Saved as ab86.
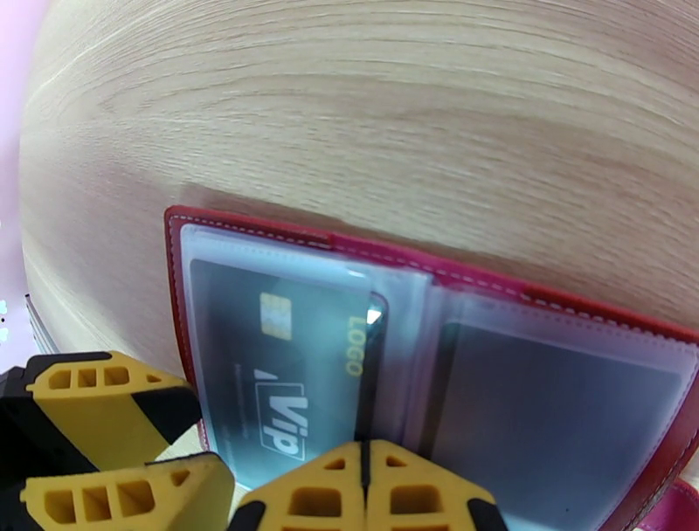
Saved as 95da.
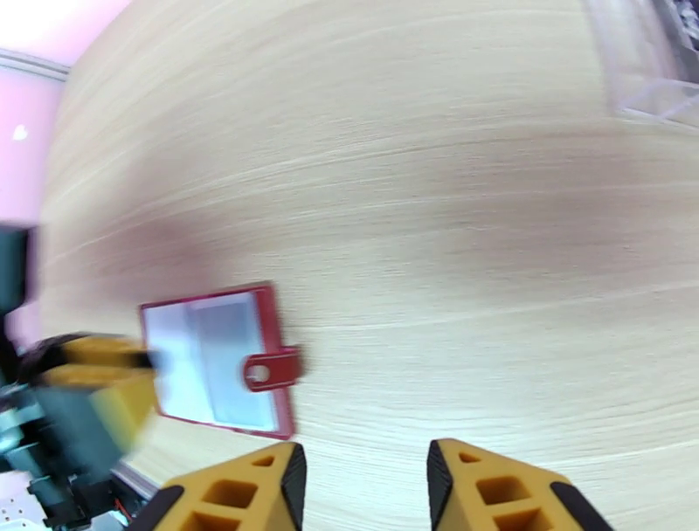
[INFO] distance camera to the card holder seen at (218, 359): 0.24 m.
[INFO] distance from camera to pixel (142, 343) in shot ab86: 0.15 m.
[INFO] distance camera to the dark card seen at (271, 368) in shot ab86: 0.09 m.
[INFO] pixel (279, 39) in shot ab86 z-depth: 0.08 m.
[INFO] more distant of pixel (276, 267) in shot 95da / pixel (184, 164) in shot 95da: Pixel (184, 164) in shot 95da.
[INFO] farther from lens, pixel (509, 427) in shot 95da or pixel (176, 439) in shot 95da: Pixel (176, 439) in shot 95da.
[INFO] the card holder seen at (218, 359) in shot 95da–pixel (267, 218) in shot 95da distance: 0.10 m.
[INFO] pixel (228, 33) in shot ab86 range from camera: 0.09 m.
